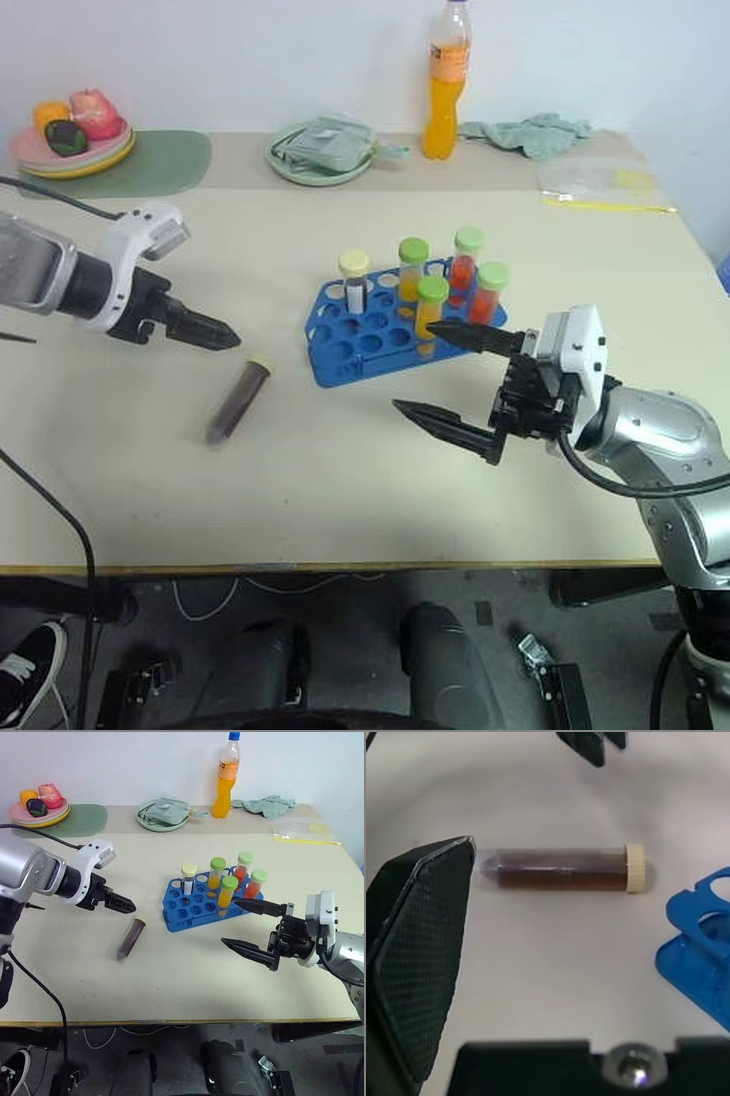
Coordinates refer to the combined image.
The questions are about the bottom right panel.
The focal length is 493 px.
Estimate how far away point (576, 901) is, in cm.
33.0
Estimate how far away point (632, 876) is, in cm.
31.9
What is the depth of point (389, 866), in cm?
7.6
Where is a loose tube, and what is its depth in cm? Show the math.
Position in the image: (561, 869)
Endpoints: (563, 849), (563, 890)
Size in pixels = 890 − 849 = 41 px
True size ≈ 2.7 cm
Distance = focal length × true size ÷ size in pixels = 493 × 2.7 ÷ 41 = 32.5 cm
